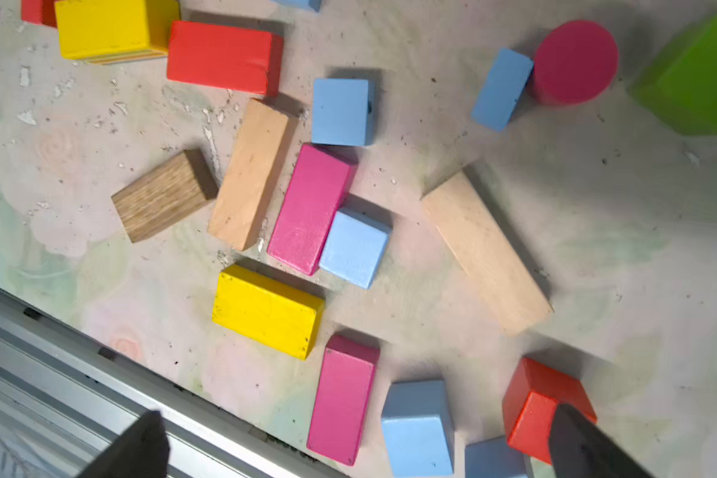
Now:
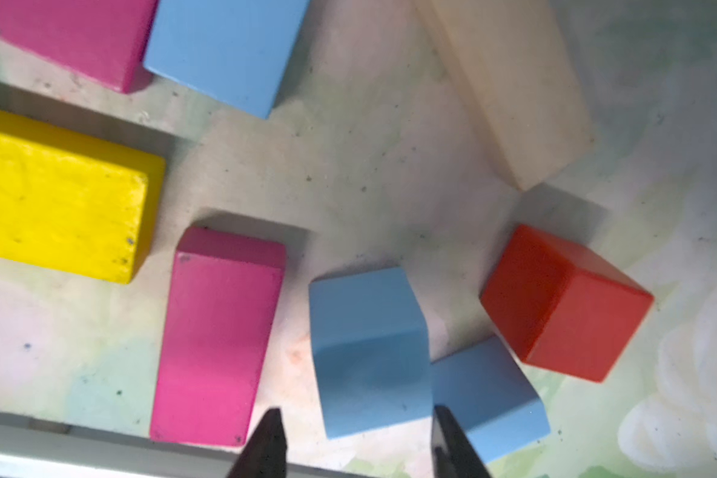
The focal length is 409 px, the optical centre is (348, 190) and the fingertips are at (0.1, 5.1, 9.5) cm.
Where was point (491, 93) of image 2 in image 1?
[480, 282]
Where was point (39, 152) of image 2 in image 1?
[276, 297]
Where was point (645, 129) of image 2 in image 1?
[608, 303]
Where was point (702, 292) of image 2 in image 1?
[698, 432]
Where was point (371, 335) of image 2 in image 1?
[420, 418]
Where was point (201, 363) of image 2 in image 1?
[333, 412]
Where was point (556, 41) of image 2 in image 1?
[514, 257]
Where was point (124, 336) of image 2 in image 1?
[299, 388]
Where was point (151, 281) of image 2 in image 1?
[313, 360]
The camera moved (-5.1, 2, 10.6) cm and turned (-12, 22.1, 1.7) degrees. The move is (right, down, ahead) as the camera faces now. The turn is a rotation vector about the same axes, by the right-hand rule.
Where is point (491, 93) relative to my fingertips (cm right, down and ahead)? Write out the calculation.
In image 1: (480, 282)
Lens distortion: small
With the camera's turn undone = (480, 282) rotated by (12, -22.1, -1.7) degrees = (317, 190)
Parallax in x = 317 − 491 = -174 px
Pixels from centre = 317 − 348 = -31 px
Depth = (focal length × move right − pixels from centre × move ahead) / parallax = (409 × (-5.1) − (-31) × 10.6) / (-174) = (-2085.9 − (-328.6)) / (-174) = -1757.3 / (-174) = 10.1 cm
Right of the camera ≈ 3.5 cm
Down from the camera ≈ -2.2 cm
From the fingertips = (right, down, depth) − fingertips = (3.5, -2.2, 10.1) − (0.1, 5.1, 9.5) = (3.4, -7.3, 0.6) cm
Is that point where the fingertips would close? no
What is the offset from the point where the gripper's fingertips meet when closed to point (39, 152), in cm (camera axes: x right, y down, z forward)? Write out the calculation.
In image 1: (276, 297)
Lens distortion: small, but non-square pixels can throw off triangulation
Depth by eye ≈ 9.1 cm
Right of the camera = (x − centre x) × depth / focal length = (39 − 348) × 9.1 / 409 = -6.9 cm
Down from the camera = (y − centre y) × depth / focal length = (152 − 190) × 9.1 / 409 = -0.8 cm
From the fingertips = (right, down, depth) − fingertips = (-6.9, -0.8, 9.1) − (0.1, 5.1, 9.5) = (-7.0, -5.9, -0.4) cm
Is that point where the fingertips would close? no
